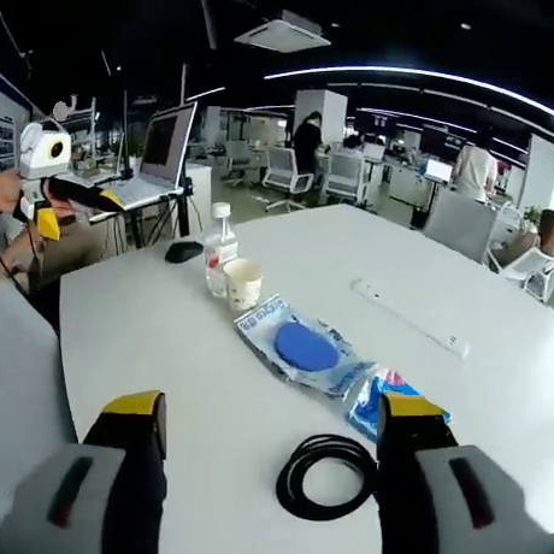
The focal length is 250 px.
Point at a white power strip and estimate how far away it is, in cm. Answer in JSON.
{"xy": [451, 342], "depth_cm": 39.3}
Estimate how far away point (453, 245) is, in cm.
127.6
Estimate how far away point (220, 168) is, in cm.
464.5
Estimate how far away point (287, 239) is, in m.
0.743
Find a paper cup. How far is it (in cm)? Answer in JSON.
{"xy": [242, 271], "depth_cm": 42.1}
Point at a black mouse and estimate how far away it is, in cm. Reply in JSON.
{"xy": [181, 252], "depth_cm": 58.8}
